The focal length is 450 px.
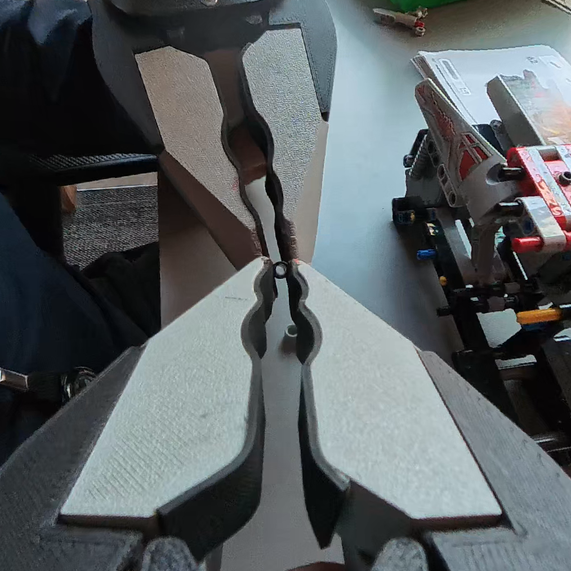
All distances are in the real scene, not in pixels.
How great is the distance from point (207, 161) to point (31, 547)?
0.128m

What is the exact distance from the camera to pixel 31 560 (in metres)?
0.057

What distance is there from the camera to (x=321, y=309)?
0.108 metres

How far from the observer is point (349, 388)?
85 mm

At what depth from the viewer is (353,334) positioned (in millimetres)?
100

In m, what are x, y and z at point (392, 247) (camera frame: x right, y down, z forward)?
(0.063, -0.021, 0.267)

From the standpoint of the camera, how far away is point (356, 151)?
313mm

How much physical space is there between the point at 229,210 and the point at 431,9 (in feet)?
1.286

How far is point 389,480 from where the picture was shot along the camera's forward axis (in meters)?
0.068

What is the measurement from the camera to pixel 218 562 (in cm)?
16.9

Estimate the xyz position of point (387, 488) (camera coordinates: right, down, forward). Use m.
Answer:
(0.015, 0.031, 0.067)

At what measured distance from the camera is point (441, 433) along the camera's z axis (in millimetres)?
76

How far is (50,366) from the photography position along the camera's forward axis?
0.243 meters

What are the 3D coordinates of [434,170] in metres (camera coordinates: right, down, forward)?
(0.077, -0.058, 0.236)
